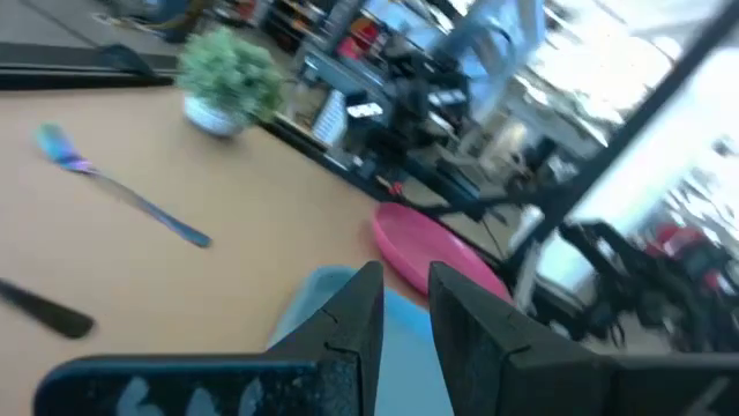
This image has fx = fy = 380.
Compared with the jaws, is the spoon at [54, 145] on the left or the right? left
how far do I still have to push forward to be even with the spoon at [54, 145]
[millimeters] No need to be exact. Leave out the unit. 243
